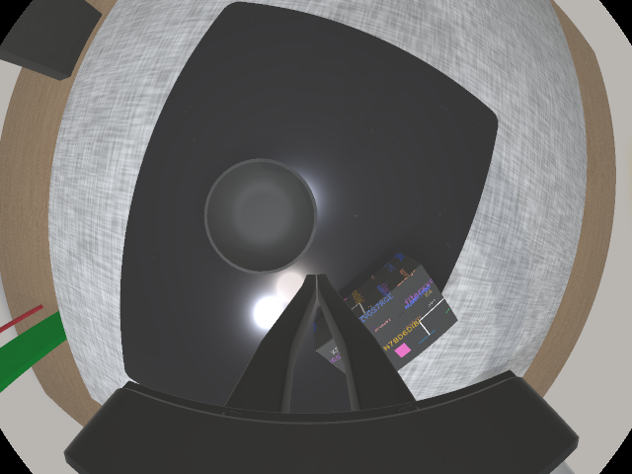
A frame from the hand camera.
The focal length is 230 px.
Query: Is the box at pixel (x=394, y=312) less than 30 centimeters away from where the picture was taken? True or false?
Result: True.
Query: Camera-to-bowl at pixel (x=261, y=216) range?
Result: Around 22.1 centimeters.
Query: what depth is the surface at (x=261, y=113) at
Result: Around 20.6 centimeters.
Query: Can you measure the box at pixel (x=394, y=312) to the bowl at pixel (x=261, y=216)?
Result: Around 15.7 centimeters.
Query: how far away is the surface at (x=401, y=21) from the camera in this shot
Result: Around 18.9 centimeters.
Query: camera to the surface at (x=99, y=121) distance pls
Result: Around 18.9 centimeters.
